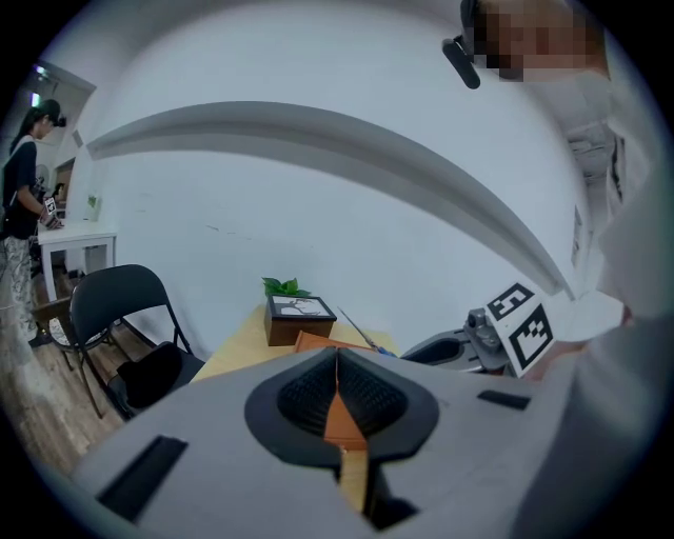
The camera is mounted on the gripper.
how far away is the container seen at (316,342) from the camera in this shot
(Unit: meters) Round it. ~0.41 meters
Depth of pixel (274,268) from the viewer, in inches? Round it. ~26 inches
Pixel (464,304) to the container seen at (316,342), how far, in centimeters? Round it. ~80 centimeters
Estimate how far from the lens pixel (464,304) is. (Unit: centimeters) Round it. ~72 centimeters
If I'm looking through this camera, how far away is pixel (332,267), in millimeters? ~659 millimeters
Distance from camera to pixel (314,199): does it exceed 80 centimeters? no
